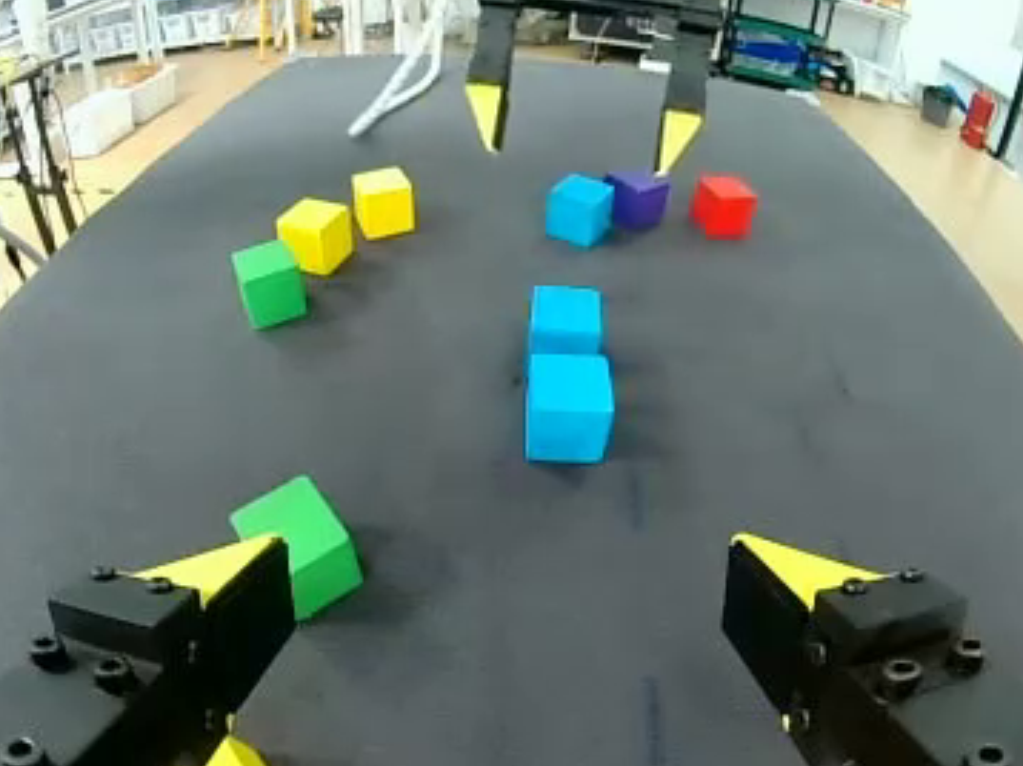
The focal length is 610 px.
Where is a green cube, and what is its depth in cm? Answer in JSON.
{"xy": [324, 567], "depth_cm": 16.4}
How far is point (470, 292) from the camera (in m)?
0.32
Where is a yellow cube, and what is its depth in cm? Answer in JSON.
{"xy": [318, 227], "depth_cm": 30.3}
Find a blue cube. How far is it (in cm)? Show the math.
Position in the image: (572, 384)
Endpoints: (570, 355), (570, 461)
Size in pixels = 461 − 355 = 106 px
Actual size ≈ 4.1 cm
Distance from the camera = focal length × actual size / size in pixels = 610 × 4.1 / 106 = 23.6 cm
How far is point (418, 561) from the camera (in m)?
0.19
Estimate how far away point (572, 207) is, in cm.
34.7
